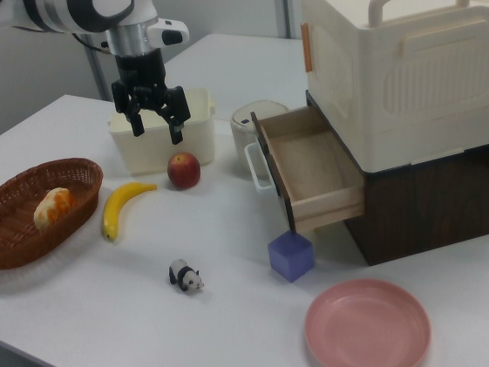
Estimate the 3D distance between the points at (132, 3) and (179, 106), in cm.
18.2
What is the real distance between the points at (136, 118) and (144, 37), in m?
0.183
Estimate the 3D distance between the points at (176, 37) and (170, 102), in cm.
10.5
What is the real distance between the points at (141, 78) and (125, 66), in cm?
3.1
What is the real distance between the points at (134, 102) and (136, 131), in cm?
7.2
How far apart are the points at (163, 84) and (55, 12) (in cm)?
21.3
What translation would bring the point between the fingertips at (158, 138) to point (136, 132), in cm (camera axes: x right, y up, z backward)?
-4.2, 1.0, -1.2
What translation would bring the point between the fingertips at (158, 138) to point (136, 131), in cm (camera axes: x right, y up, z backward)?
-4.2, 1.3, -1.1
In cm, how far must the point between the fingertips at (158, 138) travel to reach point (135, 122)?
5.1
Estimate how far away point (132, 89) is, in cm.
90.4
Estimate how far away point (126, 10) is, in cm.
76.9
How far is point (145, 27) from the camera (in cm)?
81.8
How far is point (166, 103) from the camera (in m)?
0.911
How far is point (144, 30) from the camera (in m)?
0.818
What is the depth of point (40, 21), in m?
0.749
